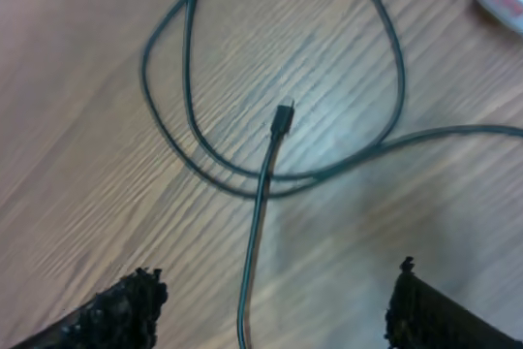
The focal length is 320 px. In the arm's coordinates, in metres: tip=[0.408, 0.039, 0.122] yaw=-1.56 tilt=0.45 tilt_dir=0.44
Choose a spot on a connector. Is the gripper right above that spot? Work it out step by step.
Connector: pixel (283, 120)
Spot straight below the gripper: (317, 218)
Offset right in the image ≈ -0.024 m
Offset up in the image ≈ 0.070 m
Image right, in the arm's axes = (cos(yaw), sin(yaw)) = (cos(-1.56), sin(-1.56)) = (0.011, -1.000)
Image up, in the arm's axes = (-sin(yaw), cos(yaw)) = (1.000, 0.011)
Move = offset right · image right + offset up · image up = -0.024 · (0.011, -1.000) + 0.070 · (1.000, 0.011) = (0.070, 0.025) m
New position = tip + move = (0.408, 0.039) + (0.070, 0.025) = (0.478, 0.064) m
Distance to move = √(0.070² + 0.025²) = 0.074 m
Lined up (within 0.02 m)? 0.074 ≥ 0.02, so no
